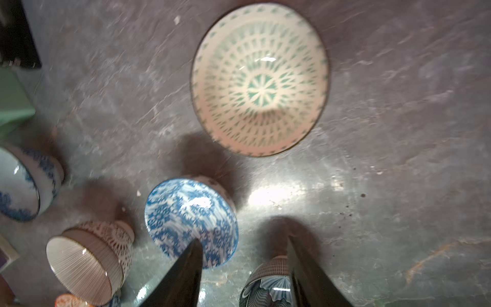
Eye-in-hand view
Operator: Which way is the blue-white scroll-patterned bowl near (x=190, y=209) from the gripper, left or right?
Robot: left
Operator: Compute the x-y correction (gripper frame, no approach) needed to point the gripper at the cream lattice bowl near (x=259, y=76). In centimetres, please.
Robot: 1.8 centimetres right and 7.1 centimetres up
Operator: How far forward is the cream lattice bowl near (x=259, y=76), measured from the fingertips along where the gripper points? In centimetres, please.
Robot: 14.3 centimetres
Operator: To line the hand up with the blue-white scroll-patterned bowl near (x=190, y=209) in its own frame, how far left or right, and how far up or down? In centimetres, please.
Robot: 7.8 centimetres left and 9.6 centimetres down
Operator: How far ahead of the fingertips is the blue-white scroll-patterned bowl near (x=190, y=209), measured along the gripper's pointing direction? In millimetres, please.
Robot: 126 millimetres
